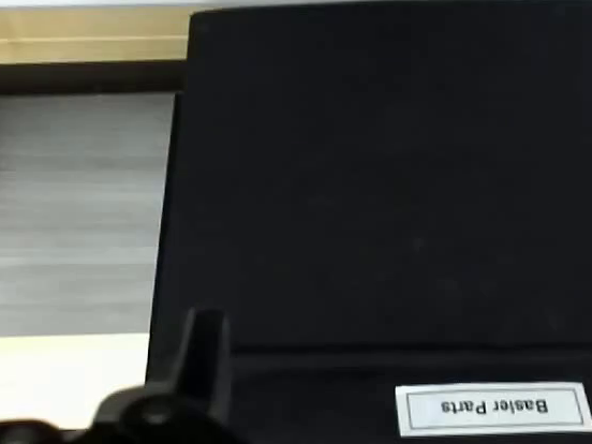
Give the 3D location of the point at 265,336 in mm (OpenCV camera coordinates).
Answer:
(-15, 56, 383)

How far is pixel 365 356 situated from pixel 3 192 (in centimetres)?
44.3

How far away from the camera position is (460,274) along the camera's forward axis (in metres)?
0.404

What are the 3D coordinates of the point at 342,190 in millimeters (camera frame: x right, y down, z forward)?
(26, -17, 440)

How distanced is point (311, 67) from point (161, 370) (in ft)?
0.740

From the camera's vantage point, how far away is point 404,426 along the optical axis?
35.1 centimetres

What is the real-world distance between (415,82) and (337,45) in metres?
0.059

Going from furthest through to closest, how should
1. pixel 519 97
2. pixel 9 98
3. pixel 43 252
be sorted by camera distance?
pixel 43 252
pixel 9 98
pixel 519 97

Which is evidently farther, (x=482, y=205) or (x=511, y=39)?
(x=511, y=39)

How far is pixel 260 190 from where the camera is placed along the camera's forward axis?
1.451 feet

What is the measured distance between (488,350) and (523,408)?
1.27 inches

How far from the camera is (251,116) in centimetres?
47.9

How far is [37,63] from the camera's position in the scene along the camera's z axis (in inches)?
24.33

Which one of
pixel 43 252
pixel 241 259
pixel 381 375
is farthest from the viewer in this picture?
pixel 43 252

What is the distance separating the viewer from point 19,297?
0.839 m

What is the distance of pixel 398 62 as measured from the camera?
504mm

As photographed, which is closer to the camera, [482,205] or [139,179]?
[482,205]

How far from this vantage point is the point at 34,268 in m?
0.797

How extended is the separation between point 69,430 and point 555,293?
1.064 ft

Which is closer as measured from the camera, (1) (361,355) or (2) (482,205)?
(1) (361,355)

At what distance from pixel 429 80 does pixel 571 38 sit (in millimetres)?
103

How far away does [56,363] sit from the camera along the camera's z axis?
3.159 feet

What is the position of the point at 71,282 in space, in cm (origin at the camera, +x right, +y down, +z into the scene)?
(-23.4, 6.4, 81.8)
